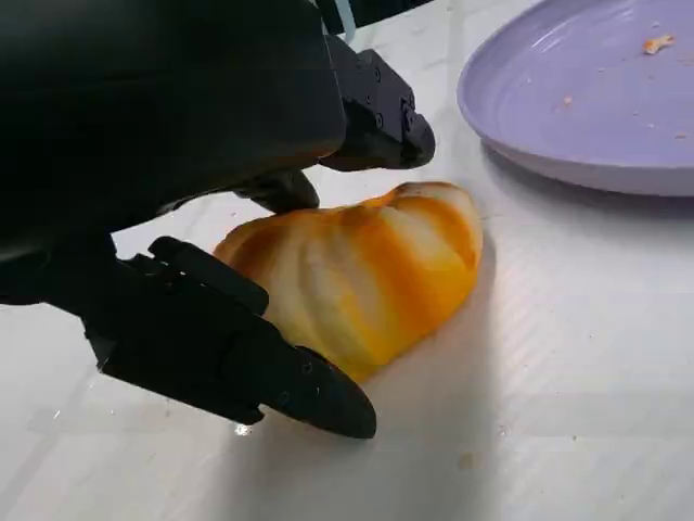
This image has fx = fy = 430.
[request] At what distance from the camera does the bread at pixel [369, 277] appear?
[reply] 126 millimeters.
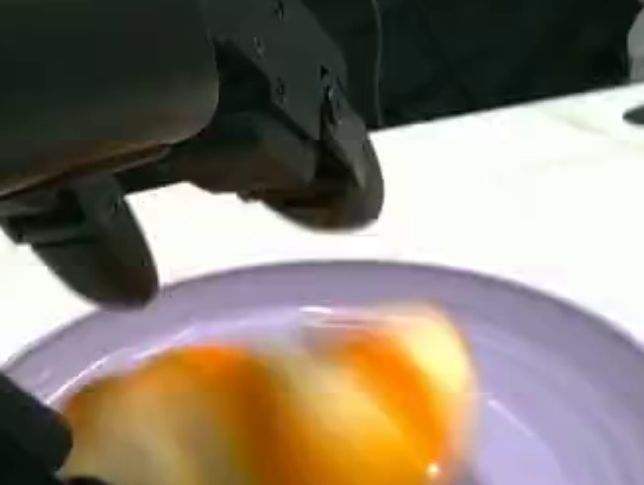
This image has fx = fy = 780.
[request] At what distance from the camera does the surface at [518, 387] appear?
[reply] 234 millimeters.
